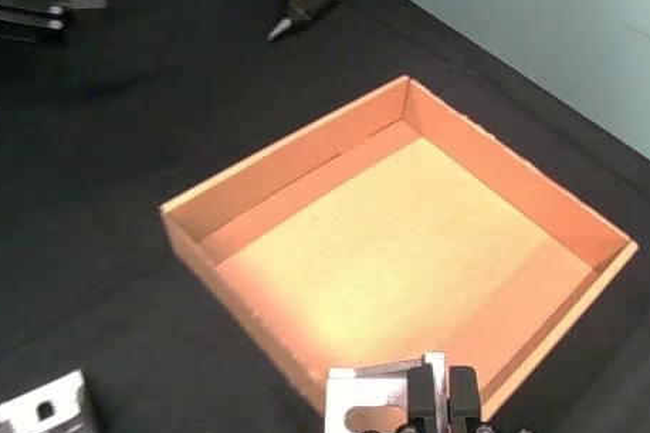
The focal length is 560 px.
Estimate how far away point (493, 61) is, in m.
0.513
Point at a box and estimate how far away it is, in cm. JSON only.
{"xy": [388, 233], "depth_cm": 36.9}
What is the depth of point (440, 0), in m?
0.912
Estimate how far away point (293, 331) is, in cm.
31.4
